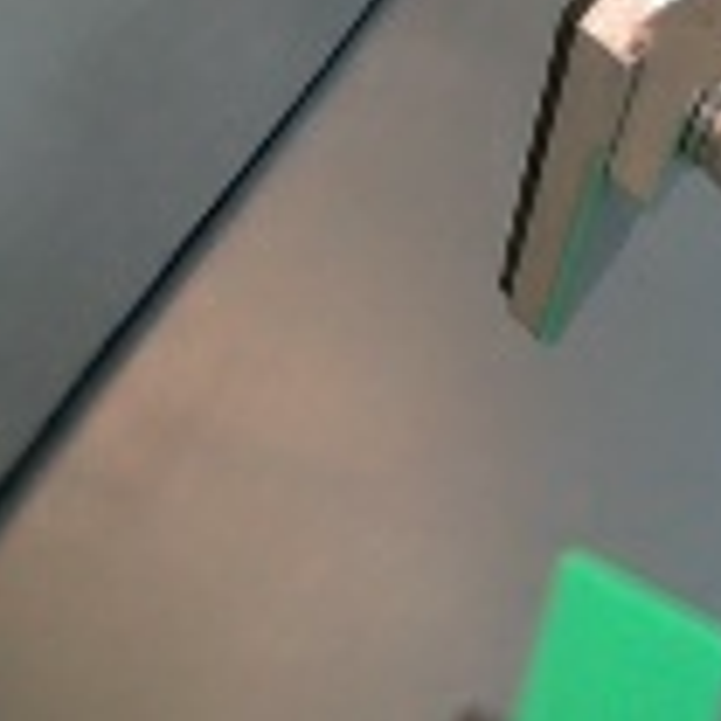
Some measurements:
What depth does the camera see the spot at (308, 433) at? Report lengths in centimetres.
It's about 33.6 cm away.
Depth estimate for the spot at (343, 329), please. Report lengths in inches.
Maybe 14.3 in.
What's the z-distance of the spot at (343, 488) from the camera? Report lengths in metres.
Its depth is about 0.325 m.
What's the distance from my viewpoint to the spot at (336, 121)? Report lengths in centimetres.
About 42.8 cm.
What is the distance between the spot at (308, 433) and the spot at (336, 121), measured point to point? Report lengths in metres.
It's about 0.127 m.
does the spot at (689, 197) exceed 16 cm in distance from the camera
Yes.
